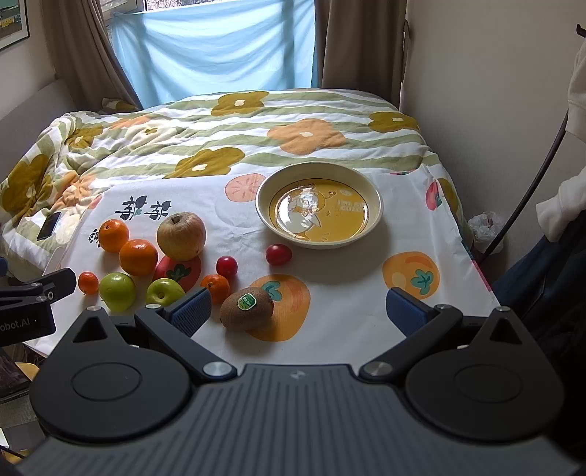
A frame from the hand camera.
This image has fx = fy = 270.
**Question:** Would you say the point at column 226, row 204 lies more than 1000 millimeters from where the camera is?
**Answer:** No

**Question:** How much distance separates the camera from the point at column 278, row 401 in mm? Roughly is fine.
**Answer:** 47 millimeters

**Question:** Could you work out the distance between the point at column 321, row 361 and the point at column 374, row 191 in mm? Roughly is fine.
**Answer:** 280 millimeters

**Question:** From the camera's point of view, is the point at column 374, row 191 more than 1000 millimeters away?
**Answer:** No

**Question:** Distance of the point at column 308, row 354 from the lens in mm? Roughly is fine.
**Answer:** 290 millimeters

